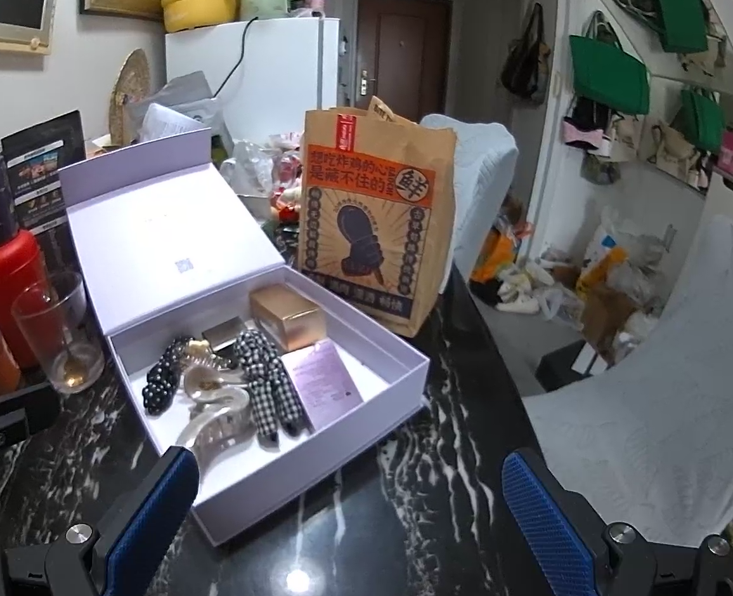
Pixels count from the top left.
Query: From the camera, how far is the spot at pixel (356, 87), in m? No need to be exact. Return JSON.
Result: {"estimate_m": 3.46}
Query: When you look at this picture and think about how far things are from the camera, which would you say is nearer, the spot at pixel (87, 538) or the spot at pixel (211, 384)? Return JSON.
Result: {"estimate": "spot at pixel (87, 538)"}
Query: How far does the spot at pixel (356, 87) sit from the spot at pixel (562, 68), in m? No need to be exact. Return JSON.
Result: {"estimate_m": 2.42}
